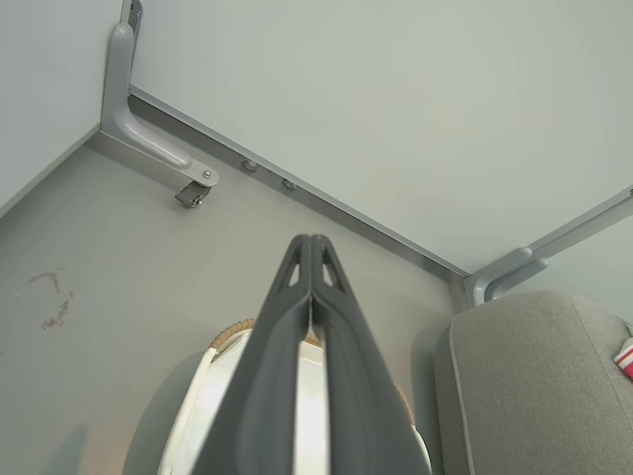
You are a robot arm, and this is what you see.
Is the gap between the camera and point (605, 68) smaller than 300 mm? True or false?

False.

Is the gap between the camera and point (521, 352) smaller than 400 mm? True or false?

False.

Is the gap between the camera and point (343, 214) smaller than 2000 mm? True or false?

True.

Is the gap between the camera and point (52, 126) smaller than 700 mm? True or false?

True.

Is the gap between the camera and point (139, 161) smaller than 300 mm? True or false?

False.

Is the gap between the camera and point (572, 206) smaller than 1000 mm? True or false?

True.

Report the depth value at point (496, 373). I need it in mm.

I'd estimate 522 mm.

